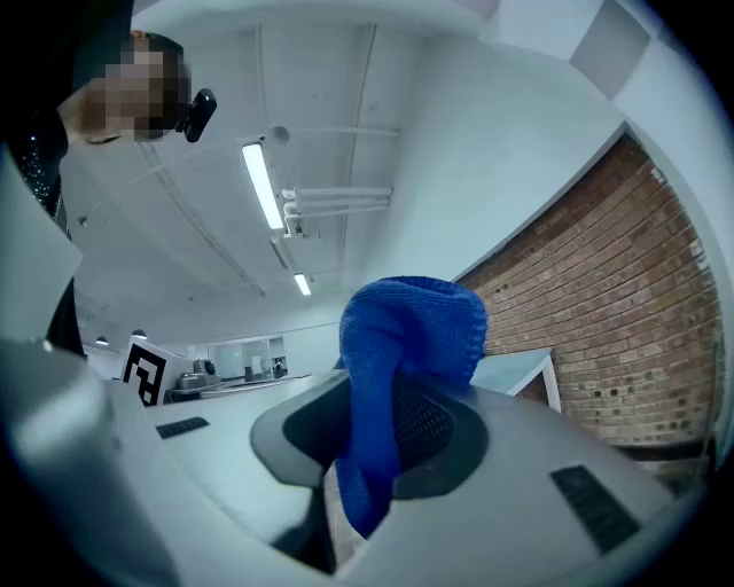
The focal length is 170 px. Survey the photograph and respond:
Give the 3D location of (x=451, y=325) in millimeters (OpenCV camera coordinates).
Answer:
(41, 19, 81)

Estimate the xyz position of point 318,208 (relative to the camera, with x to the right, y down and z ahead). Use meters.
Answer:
(-0.657, -1.021, 2.089)

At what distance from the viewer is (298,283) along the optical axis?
395.7 centimetres

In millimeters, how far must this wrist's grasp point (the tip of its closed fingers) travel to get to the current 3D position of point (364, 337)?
29

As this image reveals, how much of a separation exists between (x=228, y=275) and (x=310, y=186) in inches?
127.48

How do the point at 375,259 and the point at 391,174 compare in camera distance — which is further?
the point at 375,259

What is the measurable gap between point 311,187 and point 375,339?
8.838 ft

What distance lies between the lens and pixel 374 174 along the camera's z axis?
2095 mm

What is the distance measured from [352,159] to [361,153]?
0.140 m

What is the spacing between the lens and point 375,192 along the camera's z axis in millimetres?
2007

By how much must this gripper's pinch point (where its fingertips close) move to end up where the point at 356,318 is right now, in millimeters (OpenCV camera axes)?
(0, -36, -12)

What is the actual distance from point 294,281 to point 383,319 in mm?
5013

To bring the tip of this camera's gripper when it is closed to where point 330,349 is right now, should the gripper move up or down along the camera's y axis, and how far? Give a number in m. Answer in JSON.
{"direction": "down", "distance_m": 1.825}

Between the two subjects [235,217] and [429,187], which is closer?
[429,187]

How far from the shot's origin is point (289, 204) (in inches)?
73.00

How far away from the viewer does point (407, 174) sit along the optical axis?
1.640 m

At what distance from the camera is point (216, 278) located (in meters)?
3.544

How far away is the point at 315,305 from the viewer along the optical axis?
531.6 centimetres

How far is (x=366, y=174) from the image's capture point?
207.4 centimetres

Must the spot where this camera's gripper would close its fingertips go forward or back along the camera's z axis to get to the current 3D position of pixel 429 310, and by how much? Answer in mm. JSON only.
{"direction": "back", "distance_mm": 21}

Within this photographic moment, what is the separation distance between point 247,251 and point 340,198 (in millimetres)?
2419

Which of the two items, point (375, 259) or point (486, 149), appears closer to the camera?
point (486, 149)

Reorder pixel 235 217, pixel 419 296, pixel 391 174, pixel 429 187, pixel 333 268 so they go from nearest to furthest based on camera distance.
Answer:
pixel 419 296, pixel 429 187, pixel 391 174, pixel 235 217, pixel 333 268

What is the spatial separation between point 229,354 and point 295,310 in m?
2.535

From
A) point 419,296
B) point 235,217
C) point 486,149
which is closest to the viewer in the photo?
point 419,296

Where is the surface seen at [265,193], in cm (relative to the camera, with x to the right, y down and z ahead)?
(-119.1, -107.8, 168.1)

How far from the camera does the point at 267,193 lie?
169.5cm
